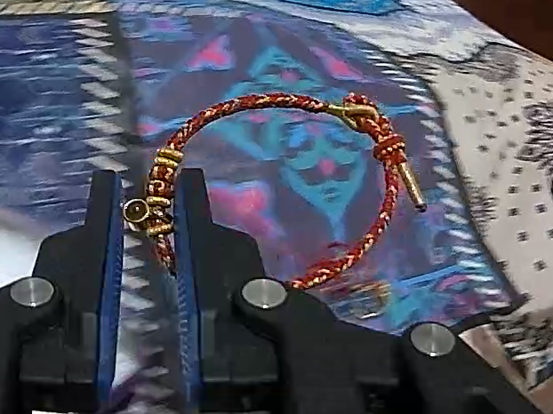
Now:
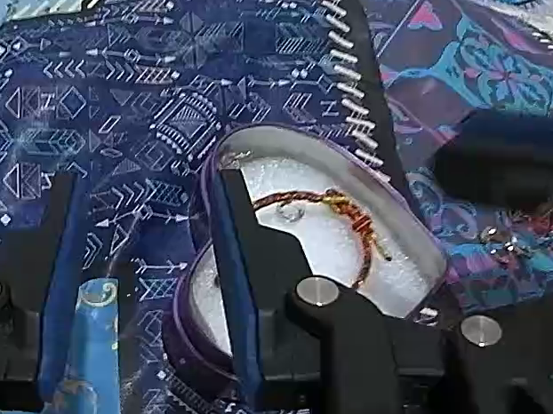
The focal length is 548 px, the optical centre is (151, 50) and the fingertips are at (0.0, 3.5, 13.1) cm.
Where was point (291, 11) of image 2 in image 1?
[45, 62]
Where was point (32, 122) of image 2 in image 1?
out of view
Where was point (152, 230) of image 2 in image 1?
out of view
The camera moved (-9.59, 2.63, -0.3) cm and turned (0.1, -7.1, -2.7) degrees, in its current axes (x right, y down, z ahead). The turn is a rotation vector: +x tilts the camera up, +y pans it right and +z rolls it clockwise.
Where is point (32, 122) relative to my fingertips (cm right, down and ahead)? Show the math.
In image 1: out of view, so can't triangulate
Estimated depth ≈ 23.3 cm
Right of the camera = (x - centre x) × depth / focal length = (32 - 151) × 23.3 / 548 = -5.1 cm
Down from the camera = (y - centre y) × depth / focal length = (122 - 50) × 23.3 / 548 = 3.1 cm
From the fingertips = (right, down, depth) - fingertips = (-5.1, 3.1, 23.3) - (0.0, 3.5, 13.1) = (-5.1, -0.4, 10.2) cm
Between the fingers? no
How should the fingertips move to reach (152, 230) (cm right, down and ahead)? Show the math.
In image 1: out of view, so can't triangulate
Estimated depth ≈ 20.1 cm
Right of the camera ≈ 0.0 cm
Down from the camera ≈ 6.9 cm
From the fingertips = (right, down, depth) - fingertips = (0.0, 6.9, 20.1) - (0.0, 3.5, 13.1) = (0.0, 3.4, 7.0) cm
Between the fingers? no
